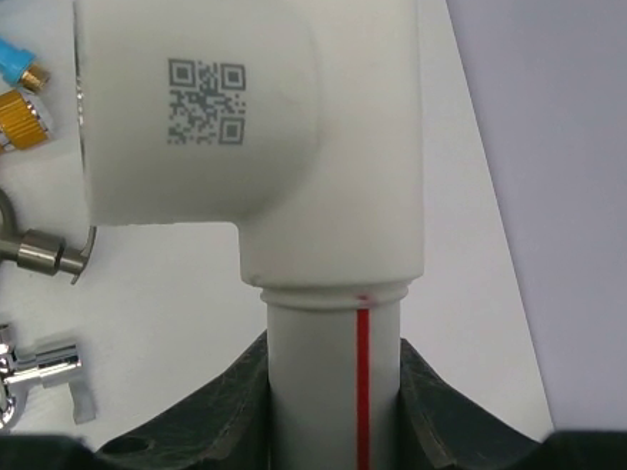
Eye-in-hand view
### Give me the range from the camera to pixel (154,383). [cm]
46.8 cm

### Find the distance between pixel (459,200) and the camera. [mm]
621 mm

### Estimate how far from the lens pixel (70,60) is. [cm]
43.7 cm

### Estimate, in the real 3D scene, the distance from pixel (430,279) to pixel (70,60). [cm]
39.5 cm

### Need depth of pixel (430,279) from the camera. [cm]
60.5 cm

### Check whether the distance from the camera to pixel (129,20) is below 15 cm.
yes

